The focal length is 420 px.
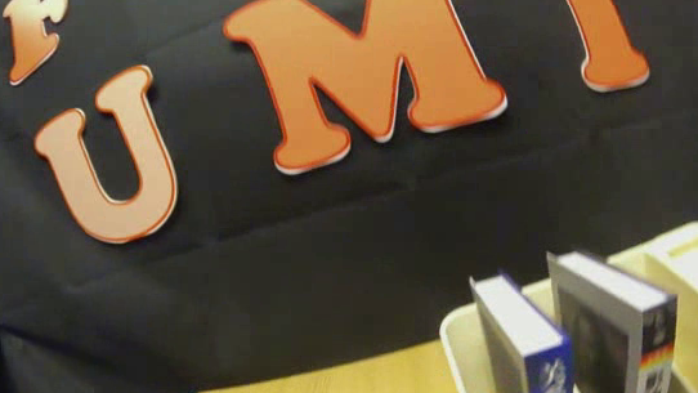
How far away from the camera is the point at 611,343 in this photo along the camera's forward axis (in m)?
0.244

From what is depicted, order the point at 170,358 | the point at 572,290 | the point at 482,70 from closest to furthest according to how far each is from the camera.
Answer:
the point at 572,290
the point at 482,70
the point at 170,358

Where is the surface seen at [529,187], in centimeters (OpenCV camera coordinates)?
(29.5, -2.4, 62.8)

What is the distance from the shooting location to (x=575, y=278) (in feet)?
0.992

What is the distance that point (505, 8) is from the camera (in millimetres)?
588

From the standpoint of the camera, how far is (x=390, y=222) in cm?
65.0

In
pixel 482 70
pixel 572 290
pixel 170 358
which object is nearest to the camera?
pixel 572 290

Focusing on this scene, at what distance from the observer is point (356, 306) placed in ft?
2.232

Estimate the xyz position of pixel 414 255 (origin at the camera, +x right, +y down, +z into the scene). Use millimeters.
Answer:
(107, 107, 659)

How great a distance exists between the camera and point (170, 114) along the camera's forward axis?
25.15 inches

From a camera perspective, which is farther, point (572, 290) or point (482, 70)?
point (482, 70)

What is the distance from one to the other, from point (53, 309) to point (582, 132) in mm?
1127

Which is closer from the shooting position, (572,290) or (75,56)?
(572,290)

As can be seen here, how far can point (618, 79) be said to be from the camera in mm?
584

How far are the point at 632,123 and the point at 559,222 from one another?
0.258m

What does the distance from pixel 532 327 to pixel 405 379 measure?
427mm

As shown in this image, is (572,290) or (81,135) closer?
(572,290)

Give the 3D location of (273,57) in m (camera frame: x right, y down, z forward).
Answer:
(-0.111, -0.250, 0.605)

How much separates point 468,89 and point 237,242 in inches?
18.47

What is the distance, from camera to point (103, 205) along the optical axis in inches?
26.81

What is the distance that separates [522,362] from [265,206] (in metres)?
0.505

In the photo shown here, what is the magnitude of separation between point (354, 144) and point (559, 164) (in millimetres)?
339

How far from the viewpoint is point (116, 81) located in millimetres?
636
